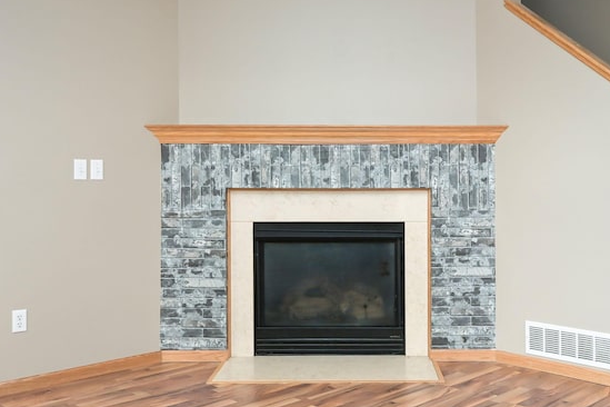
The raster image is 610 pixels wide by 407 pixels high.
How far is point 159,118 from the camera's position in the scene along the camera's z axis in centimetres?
423

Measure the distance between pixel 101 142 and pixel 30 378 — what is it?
1.33 meters

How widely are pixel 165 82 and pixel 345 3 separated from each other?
122 centimetres

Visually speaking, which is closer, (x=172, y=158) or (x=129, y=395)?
(x=129, y=395)

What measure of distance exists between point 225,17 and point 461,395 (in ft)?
8.62

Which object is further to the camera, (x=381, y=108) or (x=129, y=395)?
(x=381, y=108)

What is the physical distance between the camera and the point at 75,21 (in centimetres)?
382

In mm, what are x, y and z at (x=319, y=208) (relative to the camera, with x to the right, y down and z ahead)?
(90, 31, 4258)

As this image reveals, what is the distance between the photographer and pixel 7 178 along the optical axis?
3573 millimetres

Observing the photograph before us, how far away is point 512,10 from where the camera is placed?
13.1ft

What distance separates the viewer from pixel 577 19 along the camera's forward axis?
15.7 ft

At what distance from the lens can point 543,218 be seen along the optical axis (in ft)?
12.7

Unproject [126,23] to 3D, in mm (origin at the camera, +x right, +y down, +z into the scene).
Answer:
(-1053, -1056, 4055)

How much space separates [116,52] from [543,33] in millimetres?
2453

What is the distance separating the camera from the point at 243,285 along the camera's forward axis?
168 inches

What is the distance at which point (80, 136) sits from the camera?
3.86 metres

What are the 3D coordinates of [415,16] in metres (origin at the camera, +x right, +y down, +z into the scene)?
(0.68, -1.16, 4.23)

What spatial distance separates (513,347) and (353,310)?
987 millimetres

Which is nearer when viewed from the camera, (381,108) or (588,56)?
(588,56)

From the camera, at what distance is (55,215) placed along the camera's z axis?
3.77 m

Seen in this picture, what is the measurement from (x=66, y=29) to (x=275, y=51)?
4.03 ft
